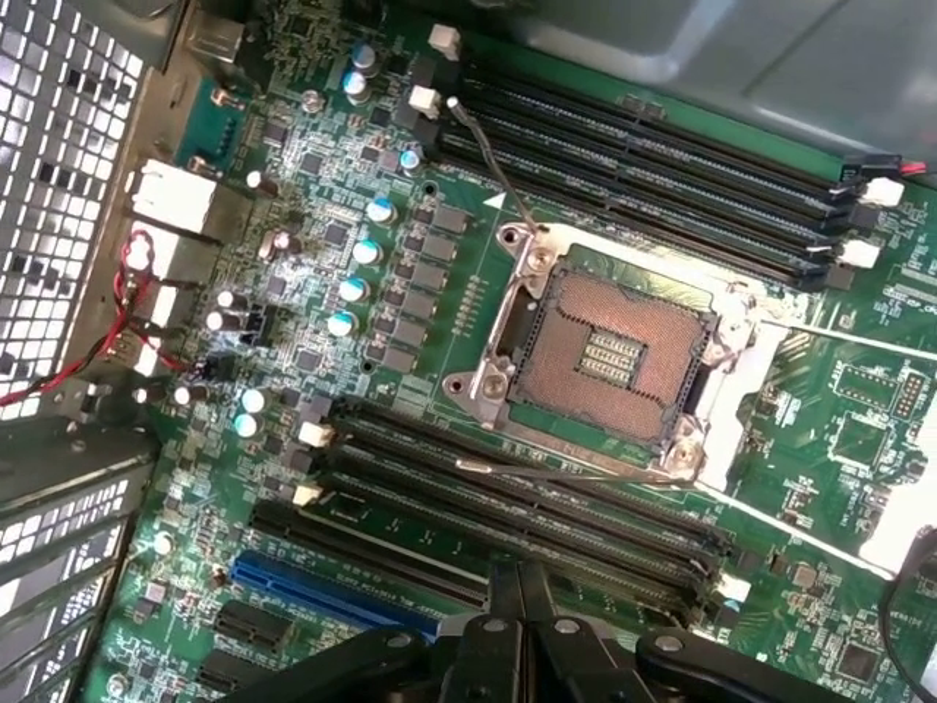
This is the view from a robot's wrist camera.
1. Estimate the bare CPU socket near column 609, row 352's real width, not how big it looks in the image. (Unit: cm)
8.7 centimetres.
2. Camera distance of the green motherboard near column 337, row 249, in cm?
20.6 centimetres.
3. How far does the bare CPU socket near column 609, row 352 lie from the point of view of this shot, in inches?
8.0 inches.
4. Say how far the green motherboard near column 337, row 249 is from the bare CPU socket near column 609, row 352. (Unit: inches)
4.1 inches.
